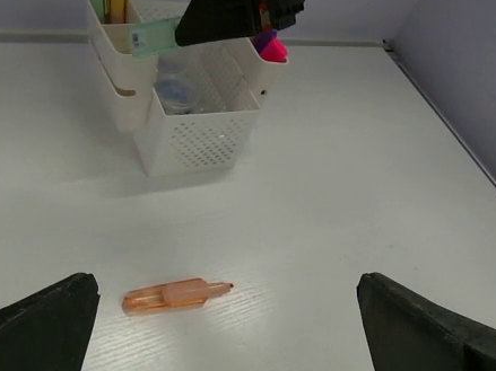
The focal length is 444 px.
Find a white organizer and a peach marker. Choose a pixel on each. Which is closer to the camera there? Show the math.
White organizer: at (201, 141), depth ≈ 50.0 cm
Peach marker: at (175, 295), depth ≈ 43.7 cm
Compare the depths: 43.7 < 50.0
Closer: peach marker
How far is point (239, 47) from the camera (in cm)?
51.6
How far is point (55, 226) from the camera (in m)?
0.446
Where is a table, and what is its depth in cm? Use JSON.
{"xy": [16, 159], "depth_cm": 47.1}
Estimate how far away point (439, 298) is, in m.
0.581
